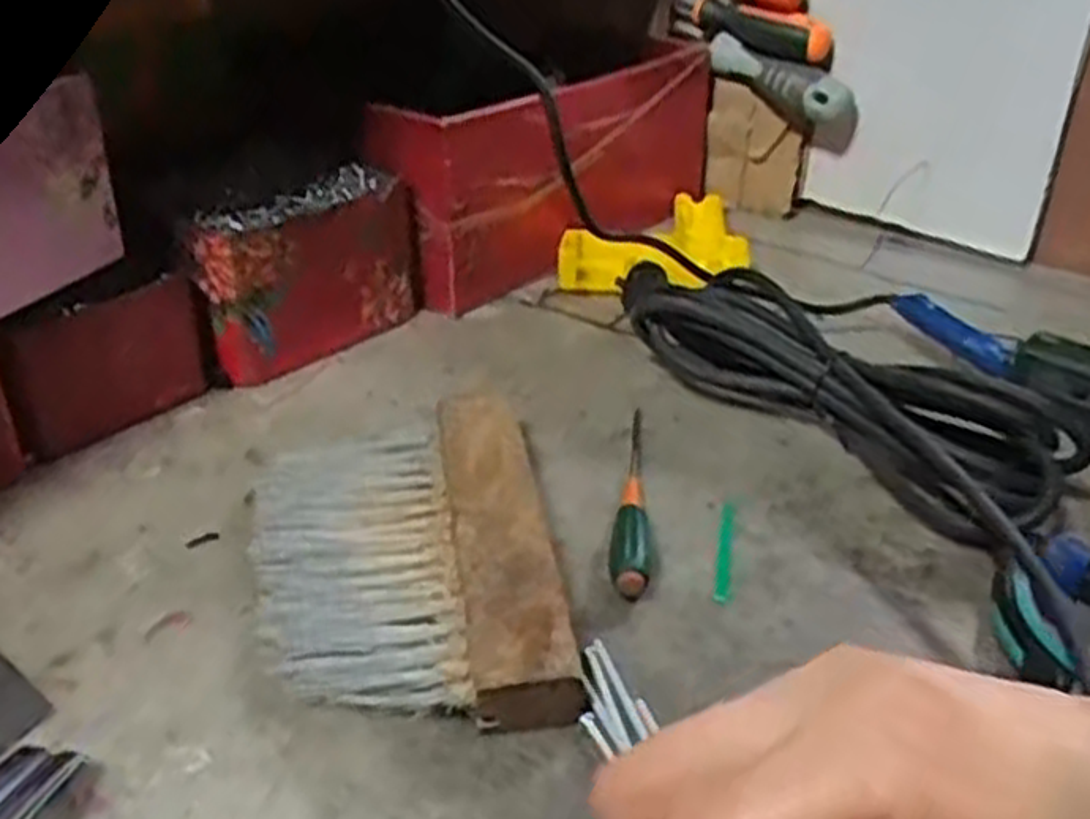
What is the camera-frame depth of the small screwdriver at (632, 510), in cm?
49.1
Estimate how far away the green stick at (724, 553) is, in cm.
46.3
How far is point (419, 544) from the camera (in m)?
0.430
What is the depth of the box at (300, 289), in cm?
61.2
